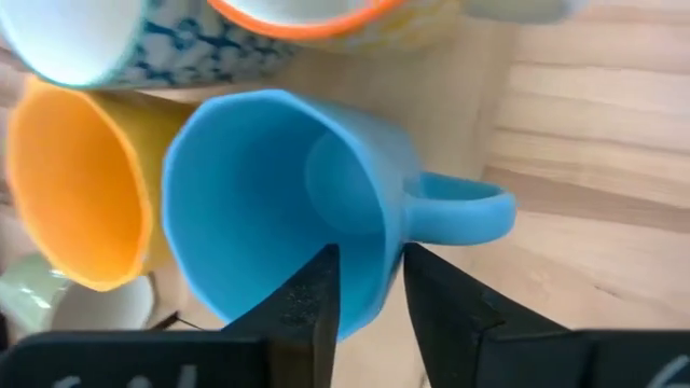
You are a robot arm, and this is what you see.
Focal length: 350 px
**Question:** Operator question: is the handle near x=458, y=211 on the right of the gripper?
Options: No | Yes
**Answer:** Yes

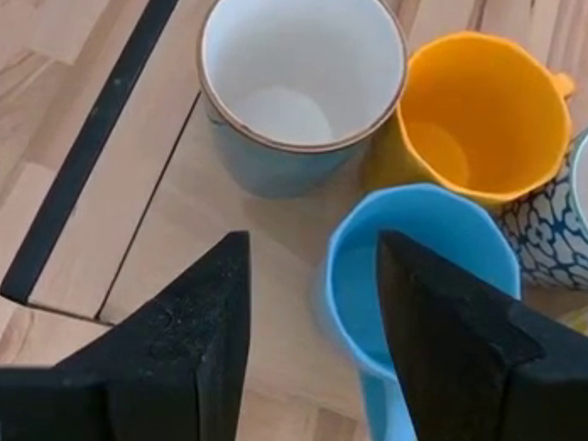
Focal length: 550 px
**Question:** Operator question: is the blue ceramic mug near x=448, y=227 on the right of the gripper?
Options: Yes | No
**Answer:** Yes

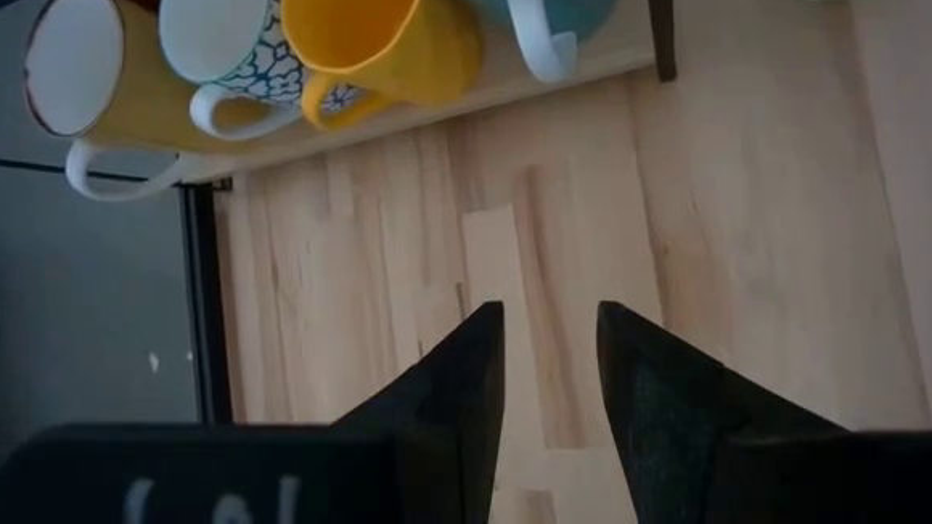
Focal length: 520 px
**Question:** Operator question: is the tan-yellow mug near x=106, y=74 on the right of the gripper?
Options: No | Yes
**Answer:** No

